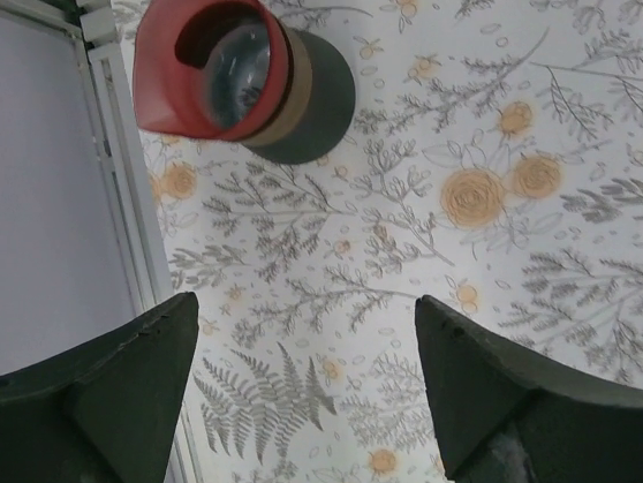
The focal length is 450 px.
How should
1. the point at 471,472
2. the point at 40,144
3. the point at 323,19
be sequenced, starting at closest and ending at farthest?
the point at 471,472 < the point at 323,19 < the point at 40,144

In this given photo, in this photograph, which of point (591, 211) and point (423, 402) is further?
point (423, 402)

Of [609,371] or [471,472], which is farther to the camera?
[609,371]

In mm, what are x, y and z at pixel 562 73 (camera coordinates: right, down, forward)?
(147, -102, 275)

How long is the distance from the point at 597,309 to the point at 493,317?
63 millimetres

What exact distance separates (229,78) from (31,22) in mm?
250

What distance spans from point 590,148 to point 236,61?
0.22 m

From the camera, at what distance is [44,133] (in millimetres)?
369

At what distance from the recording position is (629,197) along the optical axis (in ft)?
0.90

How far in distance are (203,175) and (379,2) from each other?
17.8cm

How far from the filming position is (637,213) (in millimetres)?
275

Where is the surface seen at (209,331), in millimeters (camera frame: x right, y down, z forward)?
(-94, 75, 372)

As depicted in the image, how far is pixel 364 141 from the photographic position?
1.030 feet

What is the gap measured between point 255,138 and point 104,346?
0.511 feet

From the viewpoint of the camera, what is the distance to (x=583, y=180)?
280 mm

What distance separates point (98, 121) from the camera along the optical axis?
1.311 ft

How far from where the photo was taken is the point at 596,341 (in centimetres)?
29.1

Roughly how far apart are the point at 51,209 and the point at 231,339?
0.606 feet

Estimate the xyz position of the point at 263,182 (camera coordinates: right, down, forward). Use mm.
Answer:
(-44, -44, 339)

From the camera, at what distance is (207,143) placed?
1.139ft

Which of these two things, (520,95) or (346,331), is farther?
(346,331)

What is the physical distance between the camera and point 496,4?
28.0cm

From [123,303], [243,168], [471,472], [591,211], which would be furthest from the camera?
[123,303]
